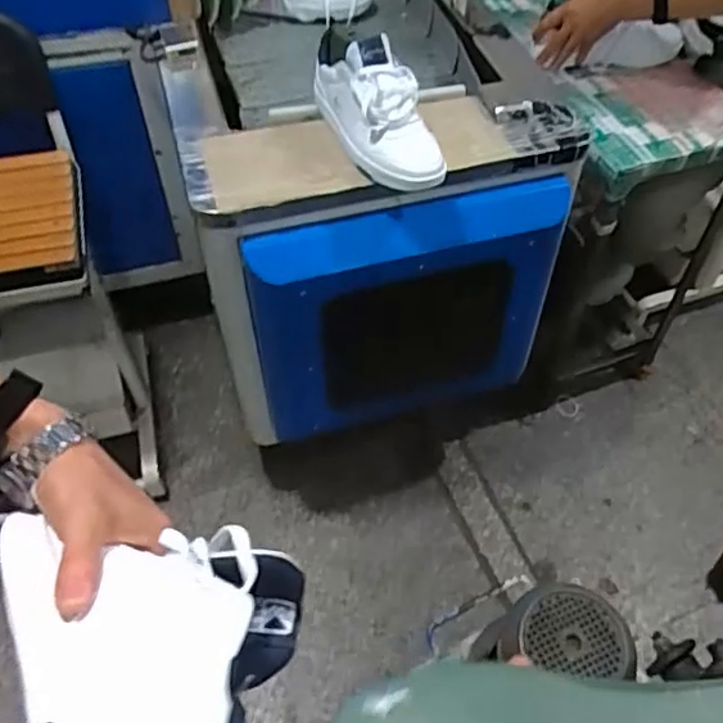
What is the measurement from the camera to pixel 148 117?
51.20 inches

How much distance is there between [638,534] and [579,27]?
0.98 metres

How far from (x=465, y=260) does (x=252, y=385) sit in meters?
0.45

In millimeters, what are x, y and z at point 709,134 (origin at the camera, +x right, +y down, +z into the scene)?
(565, -369, 1112)

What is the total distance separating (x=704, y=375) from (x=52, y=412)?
5.428 ft

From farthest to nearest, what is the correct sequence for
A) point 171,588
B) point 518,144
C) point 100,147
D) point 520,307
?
point 100,147
point 520,307
point 518,144
point 171,588

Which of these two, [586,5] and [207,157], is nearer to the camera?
[207,157]

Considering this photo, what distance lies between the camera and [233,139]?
3.284 ft

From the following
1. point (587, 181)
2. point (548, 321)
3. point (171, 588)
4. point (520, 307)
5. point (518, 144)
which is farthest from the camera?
point (587, 181)

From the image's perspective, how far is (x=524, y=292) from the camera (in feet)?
3.60

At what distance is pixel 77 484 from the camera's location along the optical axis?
1.499ft

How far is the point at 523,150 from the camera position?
1.00 m

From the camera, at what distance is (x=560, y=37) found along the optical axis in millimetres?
1198

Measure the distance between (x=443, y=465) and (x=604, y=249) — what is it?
0.57 meters

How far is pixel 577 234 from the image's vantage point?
6.298ft

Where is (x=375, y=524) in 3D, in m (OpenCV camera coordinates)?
(0.031, 0.330, 1.486)

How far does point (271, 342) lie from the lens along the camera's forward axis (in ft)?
3.60

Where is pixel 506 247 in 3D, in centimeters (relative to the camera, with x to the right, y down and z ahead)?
(21.4, -16.9, 103.8)

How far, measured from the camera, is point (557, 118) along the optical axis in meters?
1.03

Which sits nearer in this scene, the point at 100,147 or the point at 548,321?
the point at 100,147

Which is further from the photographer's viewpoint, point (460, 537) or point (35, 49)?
point (460, 537)

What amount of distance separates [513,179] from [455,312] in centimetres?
21.3

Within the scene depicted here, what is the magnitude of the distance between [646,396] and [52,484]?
1.44m
